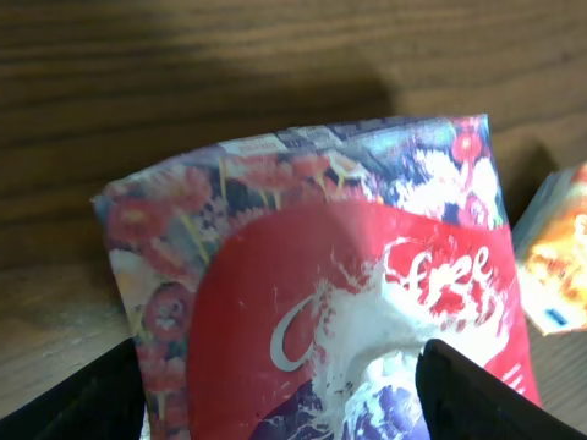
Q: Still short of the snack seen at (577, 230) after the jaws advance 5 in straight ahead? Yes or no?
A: no
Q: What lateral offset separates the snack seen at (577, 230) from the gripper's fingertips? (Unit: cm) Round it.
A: 13 cm to the right
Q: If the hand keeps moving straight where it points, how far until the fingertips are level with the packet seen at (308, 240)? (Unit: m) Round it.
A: ~0.01 m
